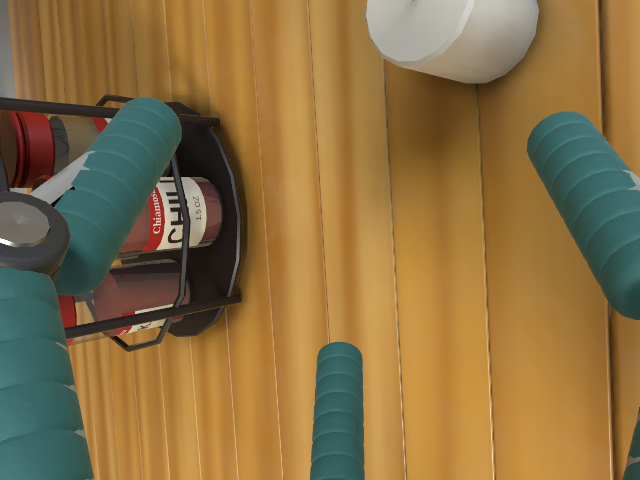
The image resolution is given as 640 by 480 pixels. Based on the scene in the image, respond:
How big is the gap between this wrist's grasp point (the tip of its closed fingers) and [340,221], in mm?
147

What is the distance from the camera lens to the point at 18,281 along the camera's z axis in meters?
0.069

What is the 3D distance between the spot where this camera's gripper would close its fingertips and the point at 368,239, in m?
0.136

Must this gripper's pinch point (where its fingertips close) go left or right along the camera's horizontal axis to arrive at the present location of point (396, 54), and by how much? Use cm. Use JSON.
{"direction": "right", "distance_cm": 2.0}

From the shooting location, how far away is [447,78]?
0.208m

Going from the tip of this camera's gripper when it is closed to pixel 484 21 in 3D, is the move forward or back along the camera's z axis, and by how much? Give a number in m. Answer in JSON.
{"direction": "forward", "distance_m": 0.044}

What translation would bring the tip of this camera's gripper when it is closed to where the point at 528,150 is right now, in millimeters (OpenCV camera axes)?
(38, -18, -15)

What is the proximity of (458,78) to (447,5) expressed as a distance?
0.040 m

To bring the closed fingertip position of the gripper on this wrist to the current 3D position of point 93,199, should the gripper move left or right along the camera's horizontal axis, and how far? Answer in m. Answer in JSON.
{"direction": "left", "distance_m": 0.043}

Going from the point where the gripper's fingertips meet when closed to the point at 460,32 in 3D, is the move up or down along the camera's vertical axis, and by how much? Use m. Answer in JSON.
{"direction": "up", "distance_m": 0.064}

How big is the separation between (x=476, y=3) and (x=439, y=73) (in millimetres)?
32

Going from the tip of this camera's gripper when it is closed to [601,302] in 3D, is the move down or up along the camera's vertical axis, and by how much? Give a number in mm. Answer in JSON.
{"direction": "down", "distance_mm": 24}

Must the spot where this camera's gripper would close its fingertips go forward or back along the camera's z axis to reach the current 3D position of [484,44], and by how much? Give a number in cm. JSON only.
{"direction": "forward", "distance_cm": 5.2}

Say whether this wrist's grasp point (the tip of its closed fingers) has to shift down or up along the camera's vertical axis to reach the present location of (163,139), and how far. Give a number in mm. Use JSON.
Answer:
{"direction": "up", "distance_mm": 19}

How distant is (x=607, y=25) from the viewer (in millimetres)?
184

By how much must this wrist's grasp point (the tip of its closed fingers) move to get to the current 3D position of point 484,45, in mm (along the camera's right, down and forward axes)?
(49, -65, 52)

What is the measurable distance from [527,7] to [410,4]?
0.148ft

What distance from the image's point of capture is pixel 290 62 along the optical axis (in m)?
0.292

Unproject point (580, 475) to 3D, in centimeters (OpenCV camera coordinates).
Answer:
(9.9, 8.9, 20.3)

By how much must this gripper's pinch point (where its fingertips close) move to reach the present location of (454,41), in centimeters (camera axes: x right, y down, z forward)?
(3.6, -6.2, 4.1)
